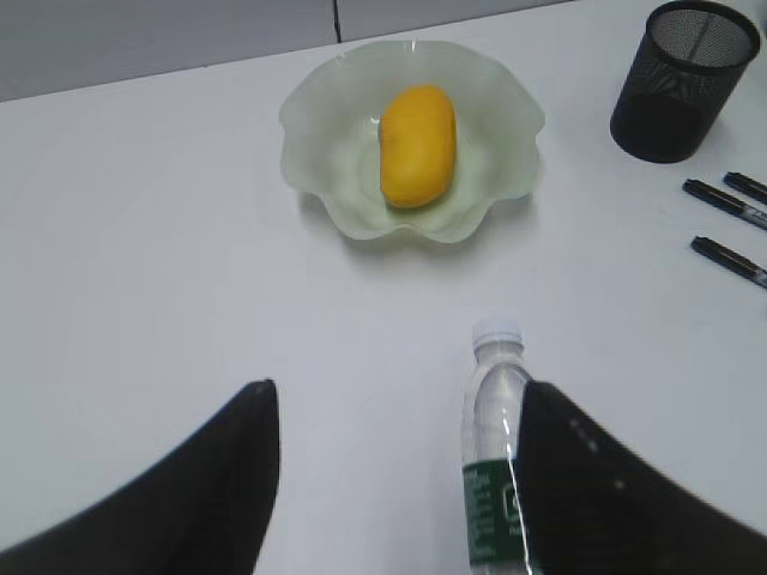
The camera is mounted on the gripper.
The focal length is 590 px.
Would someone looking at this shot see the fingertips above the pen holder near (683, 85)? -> no
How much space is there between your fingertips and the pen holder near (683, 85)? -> about 0.419 m
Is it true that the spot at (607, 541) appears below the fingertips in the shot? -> yes
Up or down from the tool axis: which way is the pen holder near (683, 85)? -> up
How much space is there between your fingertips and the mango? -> about 0.361 m
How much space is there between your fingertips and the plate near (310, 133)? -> about 0.403 m
